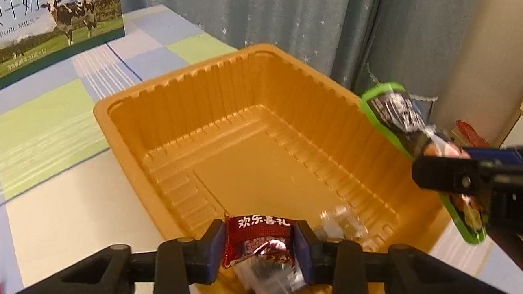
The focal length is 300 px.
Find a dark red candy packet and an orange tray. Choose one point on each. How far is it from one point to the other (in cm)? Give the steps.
Dark red candy packet: at (263, 236), depth ≈ 14.4 cm
Orange tray: at (247, 131), depth ≈ 33.1 cm
Difference across the image ≈ 6.6 cm
Depth difference = 33.1 - 14.4 = 18.7 cm
Straight-line distance = √(difference across the image² + depth difference²) = √(6.6² + 18.7²) = 19.8 cm
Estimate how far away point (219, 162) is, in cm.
29.7
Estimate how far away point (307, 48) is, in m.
1.11
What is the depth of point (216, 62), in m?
0.31
